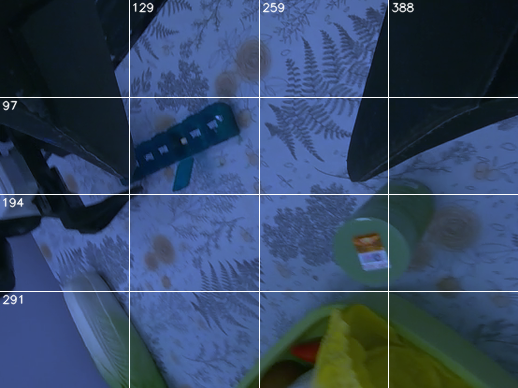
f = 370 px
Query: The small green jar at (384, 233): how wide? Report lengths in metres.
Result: Approx. 0.044 metres
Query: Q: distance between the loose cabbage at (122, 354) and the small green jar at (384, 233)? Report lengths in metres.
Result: Approx. 0.511 metres
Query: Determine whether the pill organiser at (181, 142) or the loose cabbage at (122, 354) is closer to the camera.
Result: The pill organiser
